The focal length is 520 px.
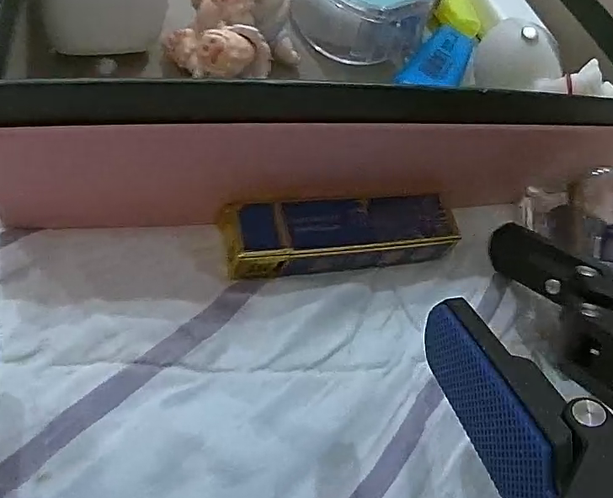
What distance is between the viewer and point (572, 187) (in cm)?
21.0

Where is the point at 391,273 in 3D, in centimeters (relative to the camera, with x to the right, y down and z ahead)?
(2.9, 0.9, 17.4)

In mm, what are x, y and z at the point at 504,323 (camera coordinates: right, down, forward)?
(72, 29, 177)

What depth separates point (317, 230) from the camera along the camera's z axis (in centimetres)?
16.0

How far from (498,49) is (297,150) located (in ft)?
0.390

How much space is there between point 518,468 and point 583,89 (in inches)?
6.29

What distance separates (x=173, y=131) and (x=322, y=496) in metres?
0.104

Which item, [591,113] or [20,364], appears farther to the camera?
[591,113]

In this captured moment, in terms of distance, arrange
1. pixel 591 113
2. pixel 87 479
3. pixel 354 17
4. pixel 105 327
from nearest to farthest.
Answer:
pixel 87 479, pixel 105 327, pixel 591 113, pixel 354 17

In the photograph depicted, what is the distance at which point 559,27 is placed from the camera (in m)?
0.255

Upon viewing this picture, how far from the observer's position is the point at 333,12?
0.634 feet

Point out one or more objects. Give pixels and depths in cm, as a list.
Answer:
- blue carton (338, 236): 16.1 cm

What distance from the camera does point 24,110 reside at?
0.350ft

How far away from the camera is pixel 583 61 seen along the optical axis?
0.798 feet

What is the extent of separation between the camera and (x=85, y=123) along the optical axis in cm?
11.5

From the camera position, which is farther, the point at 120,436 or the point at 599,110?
the point at 599,110

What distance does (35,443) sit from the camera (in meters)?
0.113

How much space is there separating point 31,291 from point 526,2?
29.4cm
